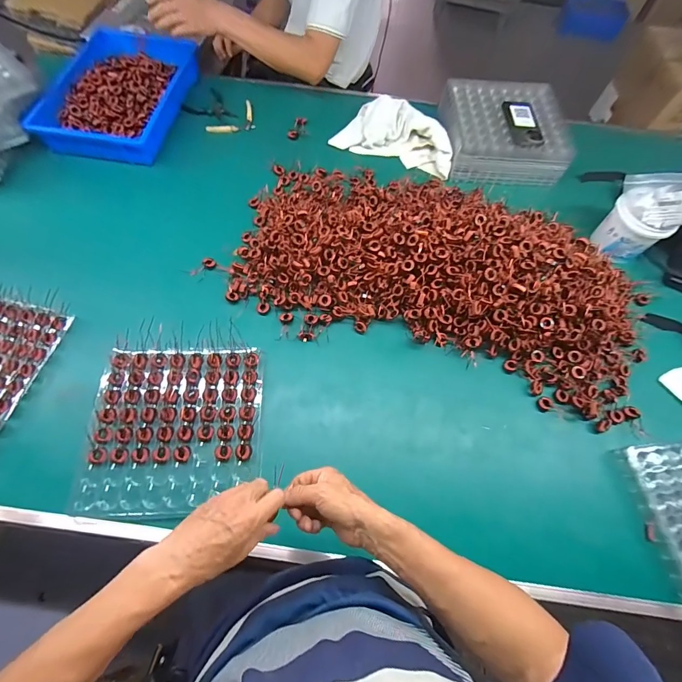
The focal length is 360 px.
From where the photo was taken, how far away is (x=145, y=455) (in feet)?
1.952

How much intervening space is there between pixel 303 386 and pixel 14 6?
63.82 inches

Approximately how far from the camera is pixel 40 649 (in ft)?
0.942

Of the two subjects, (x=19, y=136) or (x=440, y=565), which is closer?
(x=440, y=565)

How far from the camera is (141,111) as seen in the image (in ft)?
3.076

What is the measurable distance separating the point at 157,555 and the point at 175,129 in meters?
1.025

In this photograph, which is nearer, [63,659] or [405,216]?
[63,659]

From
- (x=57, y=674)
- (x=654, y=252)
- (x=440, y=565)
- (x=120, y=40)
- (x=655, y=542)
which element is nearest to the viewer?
(x=57, y=674)

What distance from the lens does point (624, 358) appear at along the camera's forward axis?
72.0 centimetres

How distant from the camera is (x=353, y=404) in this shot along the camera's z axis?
67.0 centimetres

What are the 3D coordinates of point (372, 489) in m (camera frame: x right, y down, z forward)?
(0.055, 0.255, 0.620)

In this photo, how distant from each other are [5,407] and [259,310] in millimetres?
453

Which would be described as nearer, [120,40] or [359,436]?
[359,436]

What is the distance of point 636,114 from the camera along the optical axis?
48.01 inches

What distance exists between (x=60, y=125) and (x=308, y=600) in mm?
1171

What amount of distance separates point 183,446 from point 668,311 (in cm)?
102.7

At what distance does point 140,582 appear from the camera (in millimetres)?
325

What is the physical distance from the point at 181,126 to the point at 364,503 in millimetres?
1048

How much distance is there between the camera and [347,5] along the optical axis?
0.891 metres

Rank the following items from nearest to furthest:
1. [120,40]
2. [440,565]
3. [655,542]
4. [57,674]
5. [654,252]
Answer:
[57,674] < [440,565] < [655,542] < [654,252] < [120,40]

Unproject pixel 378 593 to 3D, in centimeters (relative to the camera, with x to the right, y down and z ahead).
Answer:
(4.2, 28.3, 40.4)

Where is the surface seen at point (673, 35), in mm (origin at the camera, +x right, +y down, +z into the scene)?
(1095, -1006, 1199)

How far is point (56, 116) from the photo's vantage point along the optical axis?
915mm
